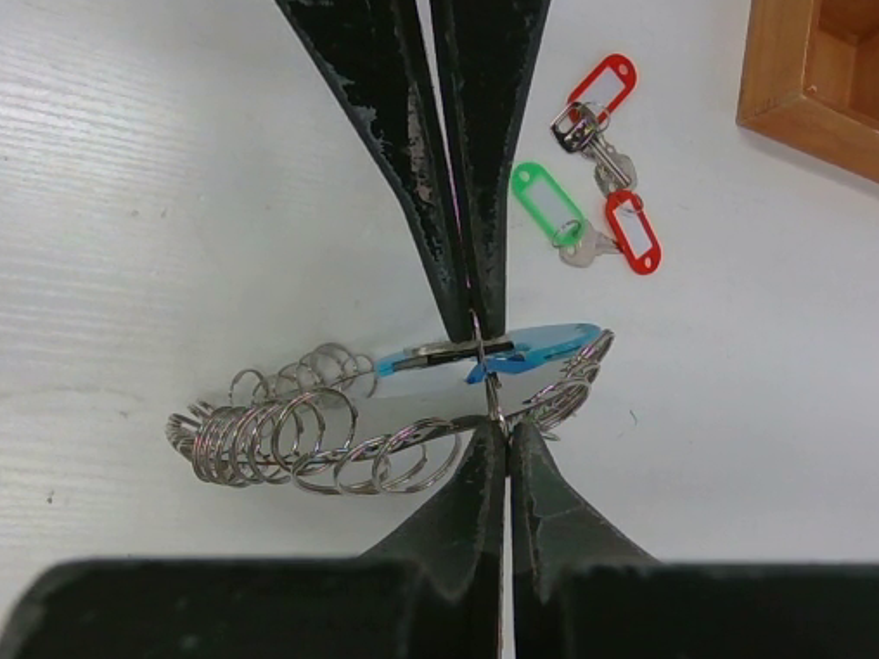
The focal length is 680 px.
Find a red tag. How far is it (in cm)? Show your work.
Position in the image: (625, 211)
Opposite edges: (617, 192), (650, 273)
Size in pixels = √((650 − 617)² + (273 − 192)²) = 87 px
Actual size ≈ 4.7 cm
Depth = focal length × actual size / size in pixels = 680 × 4.7 / 87 = 36.7 cm
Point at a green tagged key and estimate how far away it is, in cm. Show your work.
Position in the image: (537, 189)
Opposite edges: (531, 217), (564, 191)
Size in pixels = √((564 − 531)² + (217 − 191)²) = 42 px
Actual size ≈ 2.2 cm
Depth = focal length × actual size / size in pixels = 680 × 2.2 / 42 = 35.6 cm
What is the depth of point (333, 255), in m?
0.298
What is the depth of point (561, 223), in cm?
34.5
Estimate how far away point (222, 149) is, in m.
0.279
